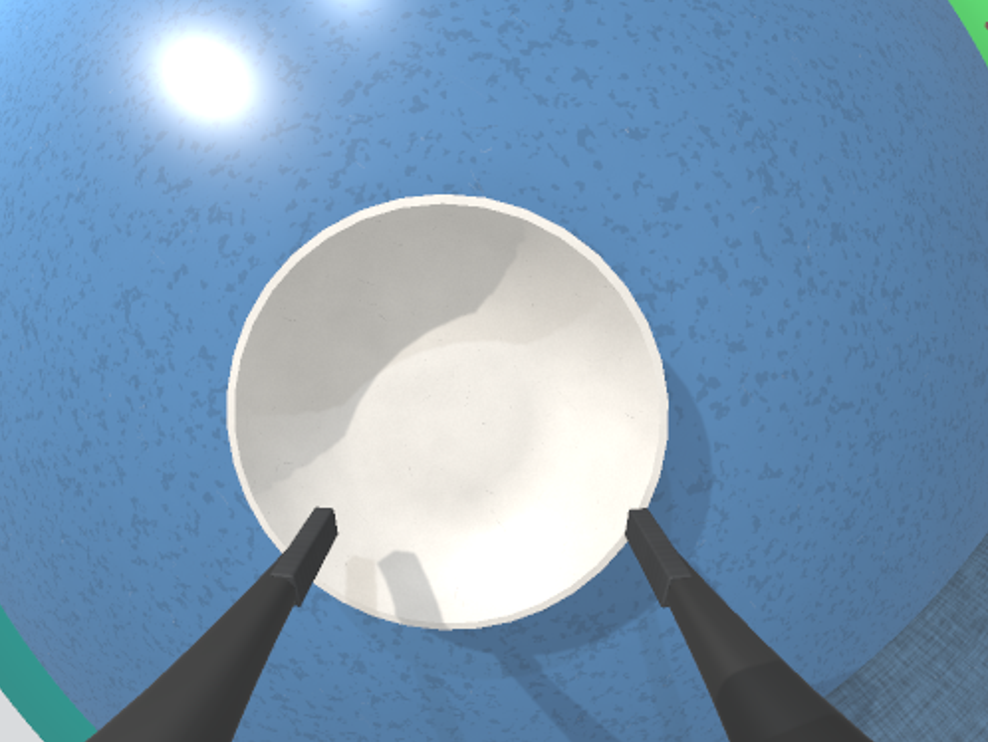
> What's the along-axis gap between the gripper tips and the bowl at (449,409)? Use a full sentence.
The fingertips would come level with the bowl at (449,409) after a forward move of 3.3 centimeters.
> Quick one: fingertip distance to point (112,280)? Use a full sentence.
Right now, point (112,280) is 19.8 centimeters from the gripper tips.
> what sideways move puts the gripper in line with the bowl at (449,409)? Use a full sentence.
Measured left/right from the fingertips, the bowl at (449,409) sits 1.1 centimeters left.
> Before grasping point (373,56), what lateral and vertical alignment move is needed? Use a full sentence.
Aiming the tool tip at point (373,56) without moving forward requires 4.3 centimeters left and 17.1 centimeters up.
